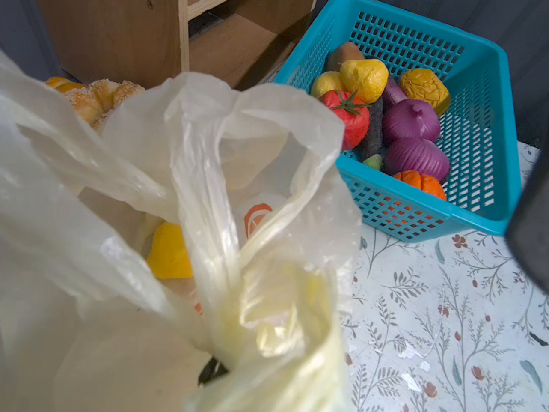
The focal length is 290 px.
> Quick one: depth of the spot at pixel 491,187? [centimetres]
Estimated at 33.2 cm.
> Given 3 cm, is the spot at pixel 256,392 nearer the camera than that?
no
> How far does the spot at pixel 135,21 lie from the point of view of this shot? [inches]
Around 10.6 in.
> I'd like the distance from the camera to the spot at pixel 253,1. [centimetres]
The camera is 51.8 cm from the spot at pixel 253,1.
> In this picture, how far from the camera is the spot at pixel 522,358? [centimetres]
Around 34.3 cm.
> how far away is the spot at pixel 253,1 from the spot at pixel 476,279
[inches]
Roughly 20.8 in.
